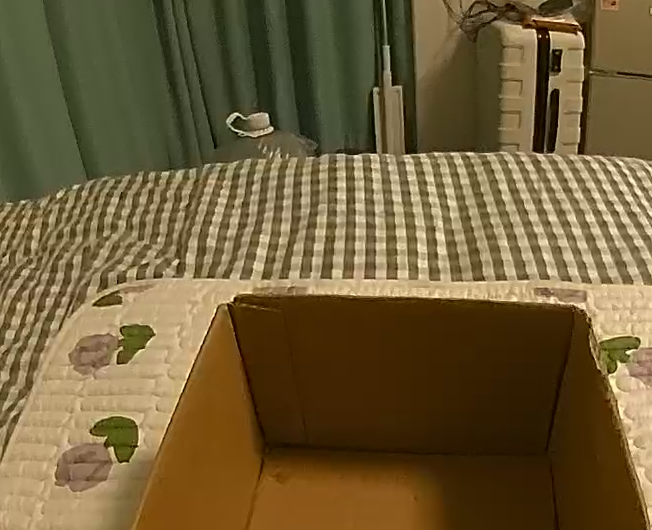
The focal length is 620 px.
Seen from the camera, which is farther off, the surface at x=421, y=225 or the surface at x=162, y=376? the surface at x=421, y=225
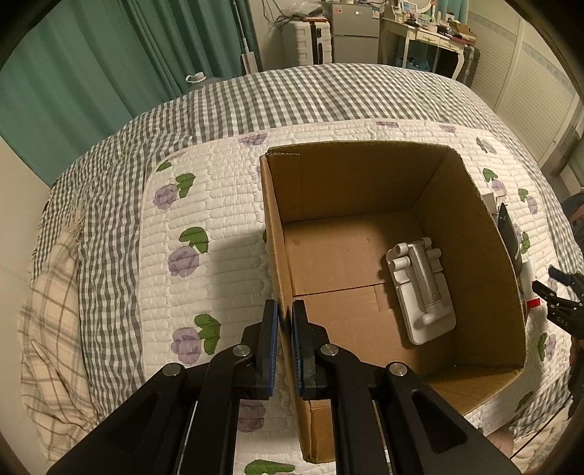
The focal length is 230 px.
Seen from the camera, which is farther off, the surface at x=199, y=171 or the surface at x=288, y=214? the surface at x=199, y=171
